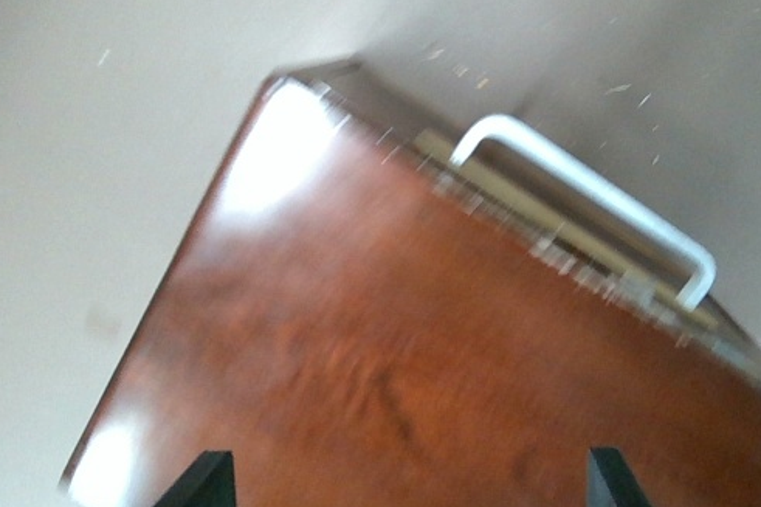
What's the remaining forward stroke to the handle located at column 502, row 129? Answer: 6.4 inches.
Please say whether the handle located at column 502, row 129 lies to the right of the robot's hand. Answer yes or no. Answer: Yes.
